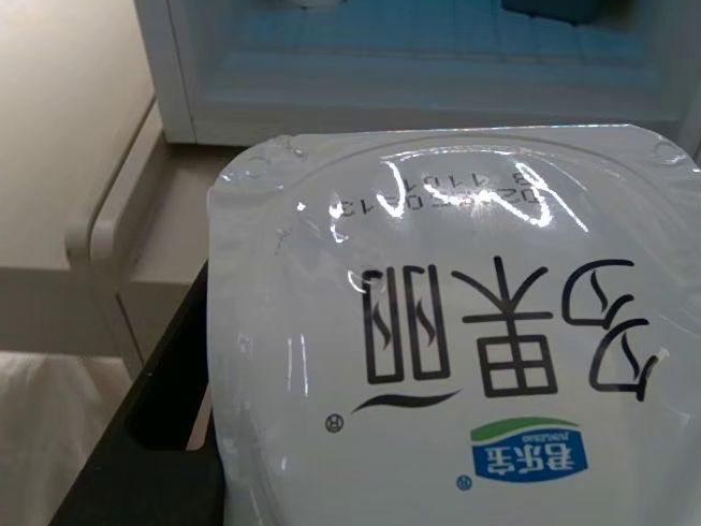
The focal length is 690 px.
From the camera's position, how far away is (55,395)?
74.4 cm

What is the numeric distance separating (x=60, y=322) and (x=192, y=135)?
0.157 metres

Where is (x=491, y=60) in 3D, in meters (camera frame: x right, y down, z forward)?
(0.100, -0.144, 0.499)

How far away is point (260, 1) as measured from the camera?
54.8 cm

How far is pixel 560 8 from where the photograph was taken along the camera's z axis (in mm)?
528

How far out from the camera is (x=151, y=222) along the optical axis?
1.513 feet

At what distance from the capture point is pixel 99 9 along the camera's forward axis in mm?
682

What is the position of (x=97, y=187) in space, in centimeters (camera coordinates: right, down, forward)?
(-16.3, -4.8, 44.9)

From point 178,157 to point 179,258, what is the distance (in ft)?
0.326

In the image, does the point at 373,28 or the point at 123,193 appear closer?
the point at 123,193

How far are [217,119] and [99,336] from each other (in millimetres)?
171

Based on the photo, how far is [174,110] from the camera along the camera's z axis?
48.2cm

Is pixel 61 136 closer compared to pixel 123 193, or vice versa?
pixel 123 193

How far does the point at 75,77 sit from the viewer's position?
0.592 meters

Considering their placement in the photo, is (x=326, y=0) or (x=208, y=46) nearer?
(x=208, y=46)

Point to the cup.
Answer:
(512,382)

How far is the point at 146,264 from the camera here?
43.7cm

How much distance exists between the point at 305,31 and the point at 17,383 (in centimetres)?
49.4
